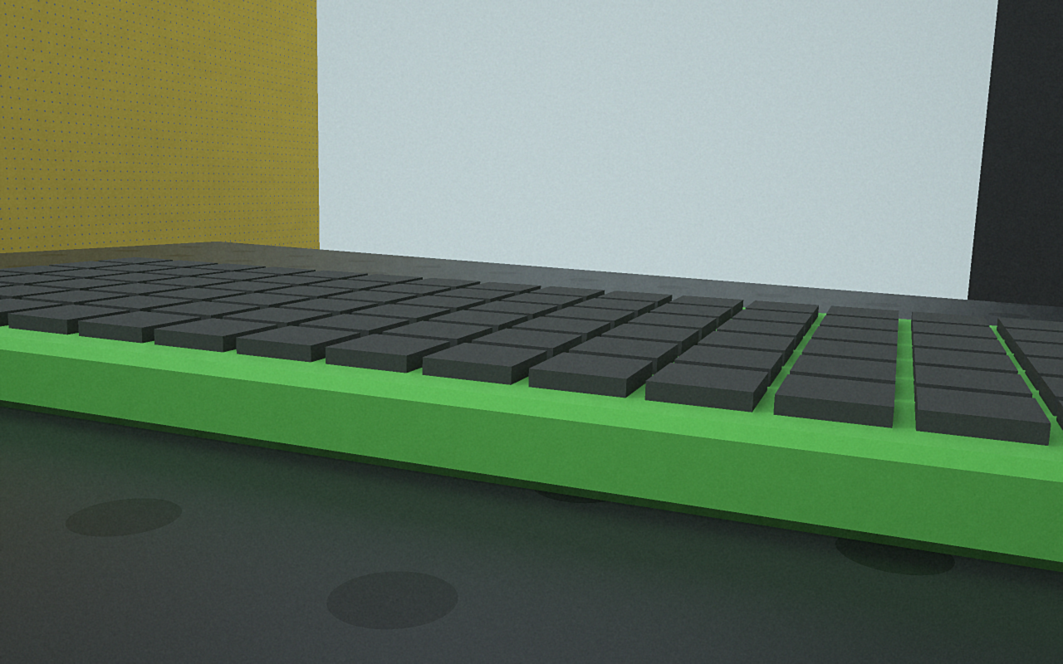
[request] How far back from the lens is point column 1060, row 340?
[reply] I'd say 7.4 inches.
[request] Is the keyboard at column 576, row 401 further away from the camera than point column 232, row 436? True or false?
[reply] false
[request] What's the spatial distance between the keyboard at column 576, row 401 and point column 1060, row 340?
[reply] It comes to 4.4 inches.
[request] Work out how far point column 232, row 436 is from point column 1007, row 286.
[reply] Around 25.3 inches, point to point.
